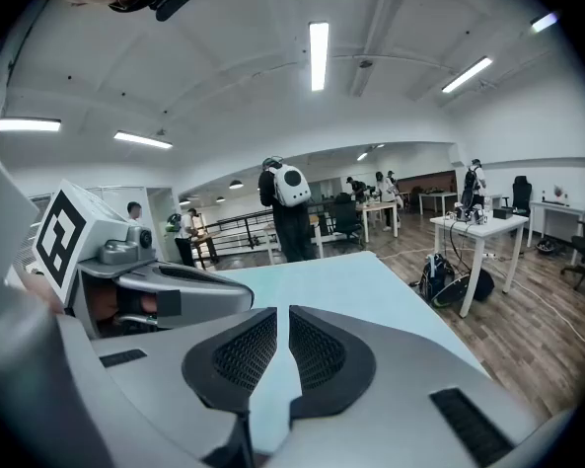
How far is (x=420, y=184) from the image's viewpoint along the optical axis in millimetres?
3893

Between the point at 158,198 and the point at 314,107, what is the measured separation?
167.93 inches

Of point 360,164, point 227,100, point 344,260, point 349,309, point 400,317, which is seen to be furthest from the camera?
point 360,164

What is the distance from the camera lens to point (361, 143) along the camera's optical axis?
275.0 cm

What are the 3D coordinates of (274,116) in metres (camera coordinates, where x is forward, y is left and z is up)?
(2.583, 0.353, 2.434)

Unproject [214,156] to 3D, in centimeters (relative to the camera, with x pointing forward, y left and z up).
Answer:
(291.3, 176.1, 176.1)

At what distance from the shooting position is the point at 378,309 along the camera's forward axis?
0.383 m

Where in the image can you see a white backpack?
(287, 193)

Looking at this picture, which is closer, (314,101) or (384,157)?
(314,101)

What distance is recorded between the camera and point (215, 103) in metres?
2.281

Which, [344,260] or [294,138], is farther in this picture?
[294,138]

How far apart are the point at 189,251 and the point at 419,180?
6738 mm

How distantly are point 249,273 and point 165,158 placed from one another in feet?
13.708

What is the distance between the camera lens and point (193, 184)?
312.7 cm

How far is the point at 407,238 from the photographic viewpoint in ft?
8.502

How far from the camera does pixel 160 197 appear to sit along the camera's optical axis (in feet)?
9.846

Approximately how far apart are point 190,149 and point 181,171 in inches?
23.94

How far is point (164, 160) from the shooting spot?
2800mm
